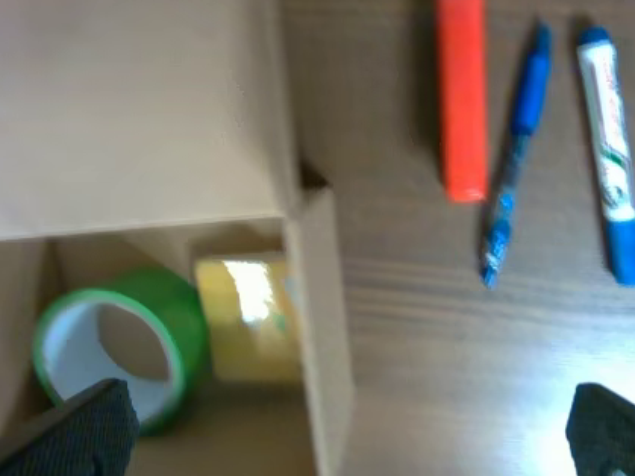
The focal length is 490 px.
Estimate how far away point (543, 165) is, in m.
0.278
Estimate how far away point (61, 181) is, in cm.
20.3
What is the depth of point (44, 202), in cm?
20.5
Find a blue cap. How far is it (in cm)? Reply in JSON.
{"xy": [622, 229], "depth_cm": 26.7}
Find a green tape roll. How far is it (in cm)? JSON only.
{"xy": [150, 291], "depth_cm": 28.4}
